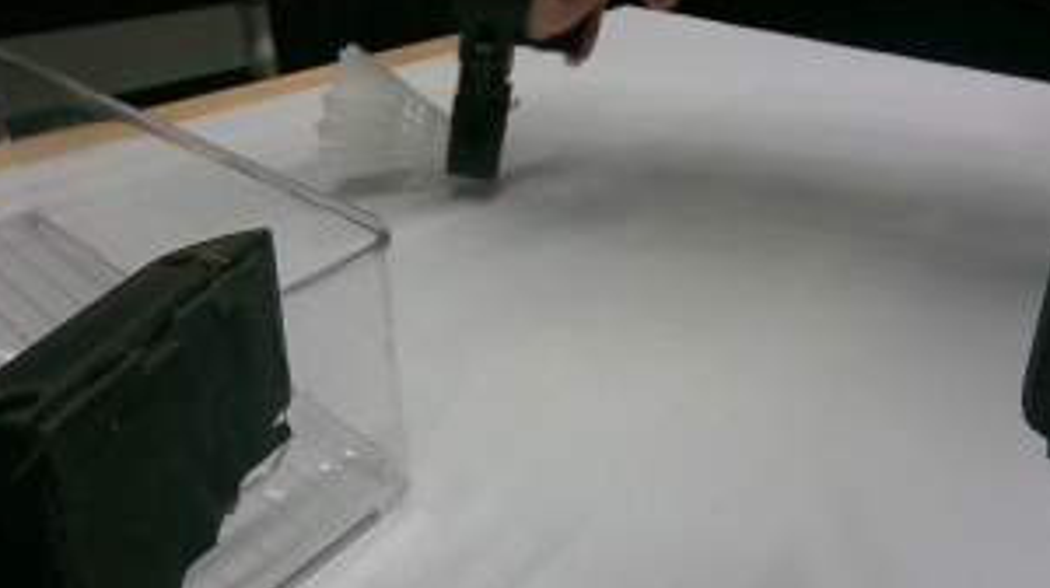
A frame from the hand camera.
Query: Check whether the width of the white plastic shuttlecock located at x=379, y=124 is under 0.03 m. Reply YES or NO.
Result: NO
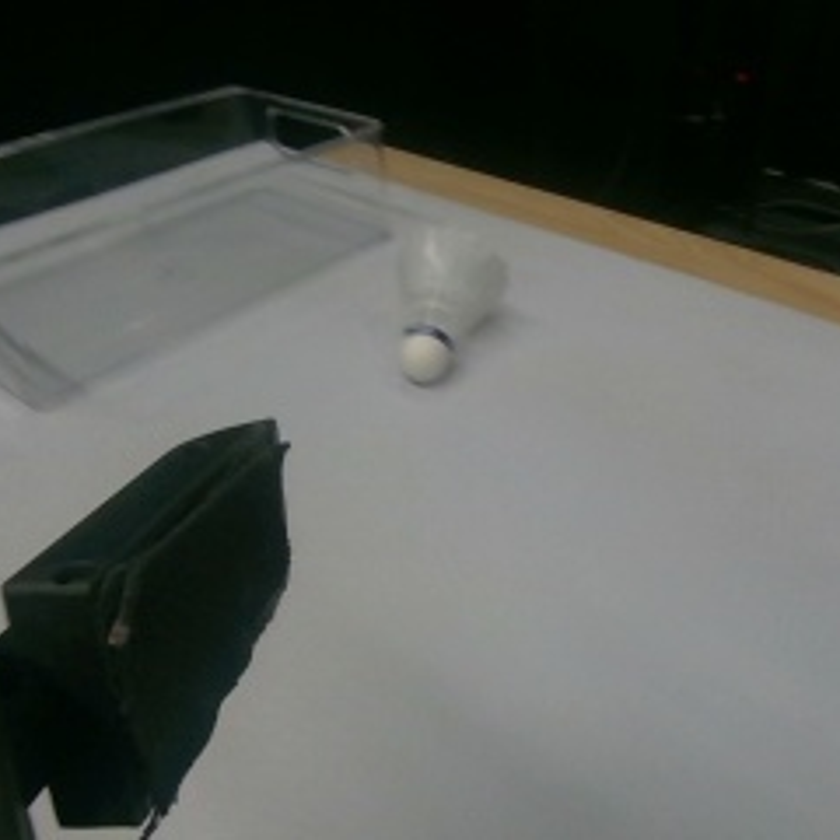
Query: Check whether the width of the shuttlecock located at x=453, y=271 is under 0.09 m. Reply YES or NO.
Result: YES
